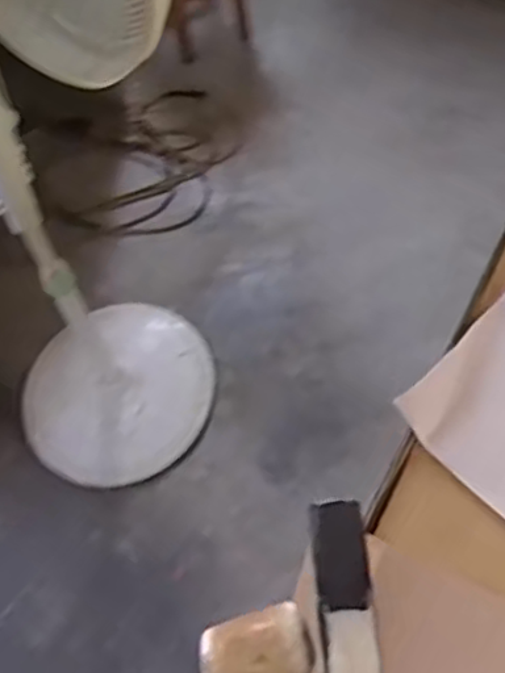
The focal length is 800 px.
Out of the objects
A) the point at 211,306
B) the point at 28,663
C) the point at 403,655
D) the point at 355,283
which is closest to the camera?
the point at 403,655

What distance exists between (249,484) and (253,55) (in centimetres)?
112.1

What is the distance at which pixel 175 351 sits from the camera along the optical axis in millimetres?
1646

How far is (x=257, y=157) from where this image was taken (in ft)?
6.46

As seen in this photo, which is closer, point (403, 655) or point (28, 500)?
point (403, 655)

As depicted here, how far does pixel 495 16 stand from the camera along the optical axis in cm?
201.9

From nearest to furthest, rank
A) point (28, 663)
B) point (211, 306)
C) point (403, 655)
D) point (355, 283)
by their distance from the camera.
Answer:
point (403, 655) → point (28, 663) → point (211, 306) → point (355, 283)

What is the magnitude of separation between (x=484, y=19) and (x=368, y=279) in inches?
30.85

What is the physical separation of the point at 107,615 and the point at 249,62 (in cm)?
135.6

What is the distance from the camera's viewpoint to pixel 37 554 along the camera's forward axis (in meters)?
1.54

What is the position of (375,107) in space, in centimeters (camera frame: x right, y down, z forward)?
(32.1, -59.8, 203.6)

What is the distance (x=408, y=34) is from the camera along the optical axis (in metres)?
2.05

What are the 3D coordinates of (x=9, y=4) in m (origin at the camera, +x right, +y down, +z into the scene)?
(-0.266, -0.363, 0.836)

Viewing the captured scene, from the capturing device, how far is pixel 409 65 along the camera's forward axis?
2.04 metres

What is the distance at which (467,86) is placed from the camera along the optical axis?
203.0 centimetres

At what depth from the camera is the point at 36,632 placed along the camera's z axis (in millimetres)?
1496

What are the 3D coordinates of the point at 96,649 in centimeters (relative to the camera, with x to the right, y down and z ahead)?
(-27.0, 53.3, 148.0)

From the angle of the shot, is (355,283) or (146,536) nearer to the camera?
(146,536)

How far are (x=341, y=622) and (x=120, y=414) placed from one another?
1.16 metres

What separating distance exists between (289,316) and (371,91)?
676 millimetres

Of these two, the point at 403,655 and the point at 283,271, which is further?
the point at 283,271

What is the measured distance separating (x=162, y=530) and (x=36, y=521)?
0.24 m

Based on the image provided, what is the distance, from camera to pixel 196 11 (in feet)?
6.63
